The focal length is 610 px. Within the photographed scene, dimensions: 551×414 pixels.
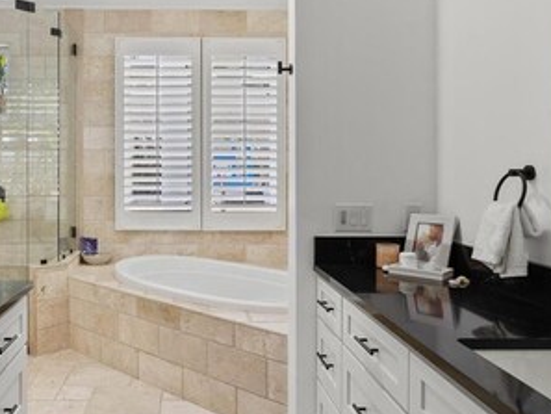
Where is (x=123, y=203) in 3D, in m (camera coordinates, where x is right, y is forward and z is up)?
(-1.22, 4.74, 0.03)

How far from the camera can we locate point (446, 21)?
2642 millimetres

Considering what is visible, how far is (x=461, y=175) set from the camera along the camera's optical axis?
2.56m

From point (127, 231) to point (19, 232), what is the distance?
908mm

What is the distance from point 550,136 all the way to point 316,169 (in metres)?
0.96

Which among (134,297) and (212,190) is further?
(212,190)

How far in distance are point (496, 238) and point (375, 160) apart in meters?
0.83

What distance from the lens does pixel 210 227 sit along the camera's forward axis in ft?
15.8

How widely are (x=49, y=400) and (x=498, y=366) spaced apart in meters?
2.70

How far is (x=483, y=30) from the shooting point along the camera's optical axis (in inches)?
92.5

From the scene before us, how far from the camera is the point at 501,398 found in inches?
46.5

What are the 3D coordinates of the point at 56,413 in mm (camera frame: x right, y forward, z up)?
(-1184, 3201, -1110)

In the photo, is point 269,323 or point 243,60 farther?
point 243,60

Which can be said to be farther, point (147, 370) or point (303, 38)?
point (147, 370)

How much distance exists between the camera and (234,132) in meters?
4.80

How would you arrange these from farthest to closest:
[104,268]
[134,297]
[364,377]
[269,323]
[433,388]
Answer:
[104,268], [134,297], [269,323], [364,377], [433,388]

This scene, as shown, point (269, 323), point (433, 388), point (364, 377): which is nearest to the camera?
point (433, 388)

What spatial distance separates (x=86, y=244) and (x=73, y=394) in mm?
1413

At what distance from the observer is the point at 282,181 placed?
489 cm

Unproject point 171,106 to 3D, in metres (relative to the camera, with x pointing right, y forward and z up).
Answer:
(-0.83, 4.73, 0.80)

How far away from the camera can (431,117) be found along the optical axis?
9.09 ft

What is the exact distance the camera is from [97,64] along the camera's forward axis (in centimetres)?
465

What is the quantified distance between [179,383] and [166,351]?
0.20 meters
